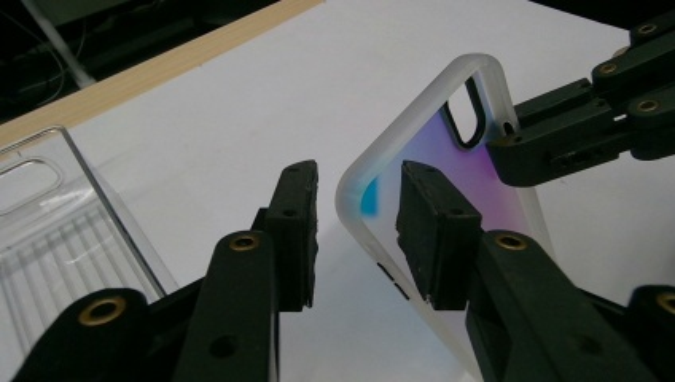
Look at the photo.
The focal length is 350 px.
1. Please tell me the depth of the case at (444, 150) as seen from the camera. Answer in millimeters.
121 mm
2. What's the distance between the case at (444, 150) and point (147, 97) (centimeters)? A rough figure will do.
36 cm
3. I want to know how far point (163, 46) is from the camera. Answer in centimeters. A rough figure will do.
159 cm
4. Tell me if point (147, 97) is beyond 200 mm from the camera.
Yes
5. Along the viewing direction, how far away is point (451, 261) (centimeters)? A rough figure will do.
8 cm
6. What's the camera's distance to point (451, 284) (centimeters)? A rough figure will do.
8 cm
